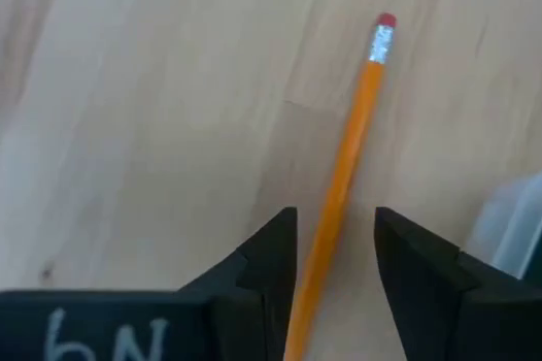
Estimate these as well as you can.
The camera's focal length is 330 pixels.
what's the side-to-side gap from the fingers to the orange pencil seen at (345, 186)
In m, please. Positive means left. -0.006
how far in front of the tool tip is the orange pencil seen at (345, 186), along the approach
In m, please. 0.015
